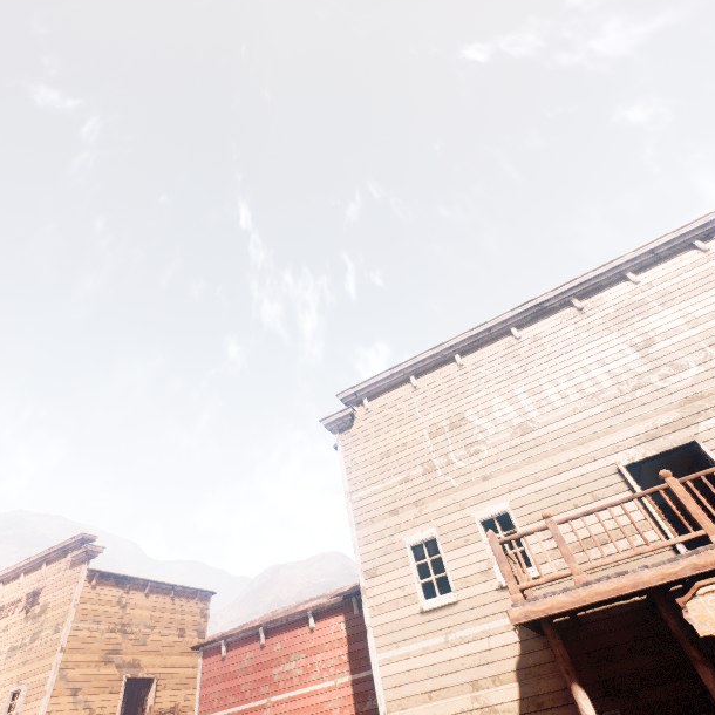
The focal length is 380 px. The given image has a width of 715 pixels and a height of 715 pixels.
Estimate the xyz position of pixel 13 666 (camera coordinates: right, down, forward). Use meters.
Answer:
(-14.71, 13.23, 15.78)

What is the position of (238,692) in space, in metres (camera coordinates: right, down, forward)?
(-4.11, 11.59, 12.85)

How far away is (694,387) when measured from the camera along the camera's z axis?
9.21 m

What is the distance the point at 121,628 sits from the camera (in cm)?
1740

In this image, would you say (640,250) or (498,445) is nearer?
(498,445)

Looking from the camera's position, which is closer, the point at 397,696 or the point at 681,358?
the point at 397,696

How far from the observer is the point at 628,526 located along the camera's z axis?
8276mm

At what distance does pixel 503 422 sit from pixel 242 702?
12.9m

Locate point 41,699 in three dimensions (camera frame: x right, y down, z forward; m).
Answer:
(-12.08, 13.09, 14.12)

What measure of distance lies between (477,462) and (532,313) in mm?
5296

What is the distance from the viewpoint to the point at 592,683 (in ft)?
23.6

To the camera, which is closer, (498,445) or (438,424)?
(498,445)

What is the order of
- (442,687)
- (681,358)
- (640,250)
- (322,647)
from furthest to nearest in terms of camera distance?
1. (322,647)
2. (640,250)
3. (681,358)
4. (442,687)

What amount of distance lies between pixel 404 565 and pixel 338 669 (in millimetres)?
5154

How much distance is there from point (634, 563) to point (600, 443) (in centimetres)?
265

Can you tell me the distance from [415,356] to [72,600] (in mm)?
18453

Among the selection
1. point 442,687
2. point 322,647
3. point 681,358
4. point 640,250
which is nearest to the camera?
point 442,687

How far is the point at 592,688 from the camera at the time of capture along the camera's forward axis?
716cm

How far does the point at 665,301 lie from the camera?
35.2 ft

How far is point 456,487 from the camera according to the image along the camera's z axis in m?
10.5

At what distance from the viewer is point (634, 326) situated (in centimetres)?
1074

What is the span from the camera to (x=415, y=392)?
511 inches

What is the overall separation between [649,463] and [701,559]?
29.0 feet
